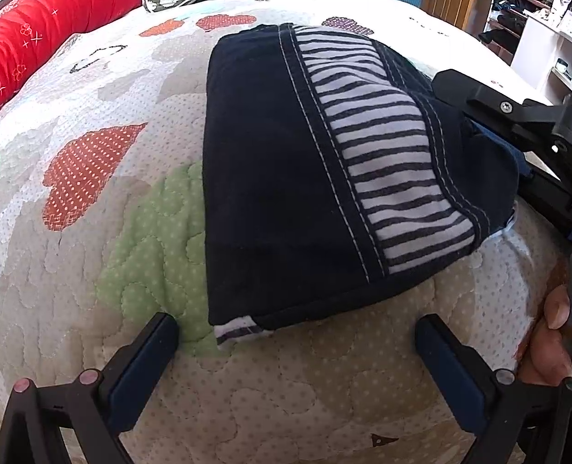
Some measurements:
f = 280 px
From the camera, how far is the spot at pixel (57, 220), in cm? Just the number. 12.8
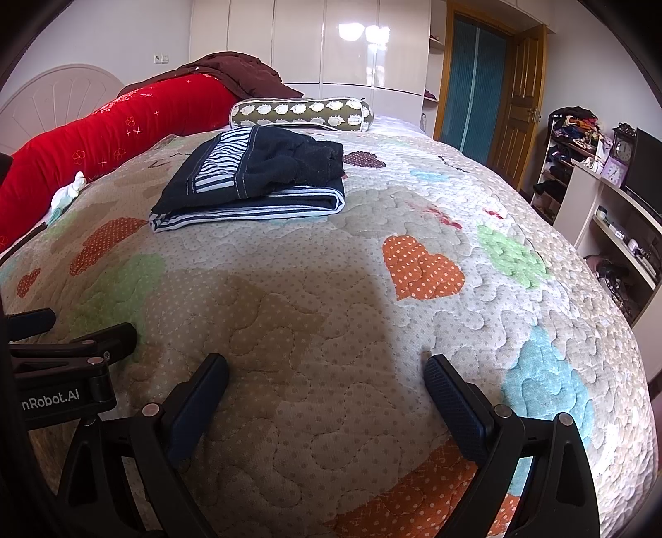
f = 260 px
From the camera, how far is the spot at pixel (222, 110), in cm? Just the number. 71.0
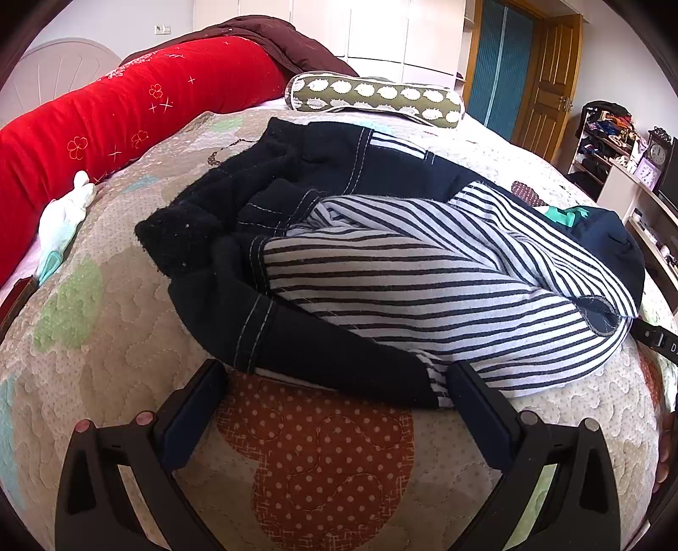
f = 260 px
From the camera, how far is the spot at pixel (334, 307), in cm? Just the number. 11.0
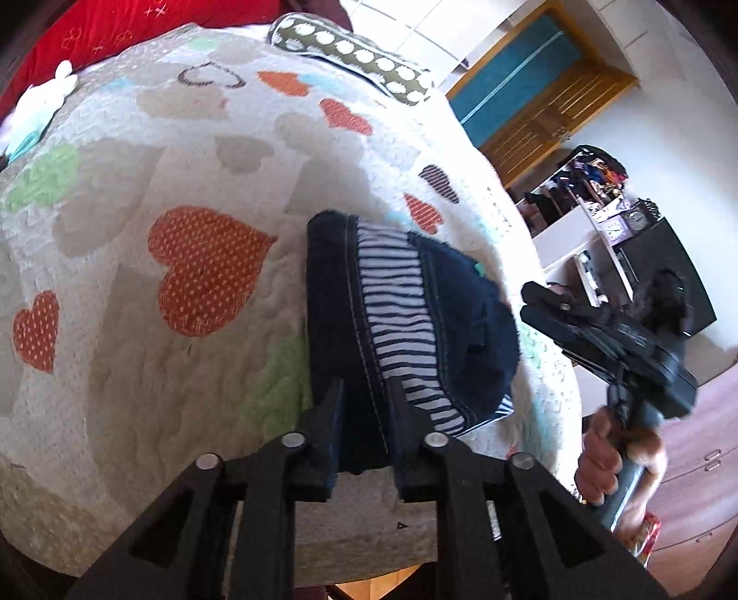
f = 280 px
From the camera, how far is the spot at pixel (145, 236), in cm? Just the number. 13.9
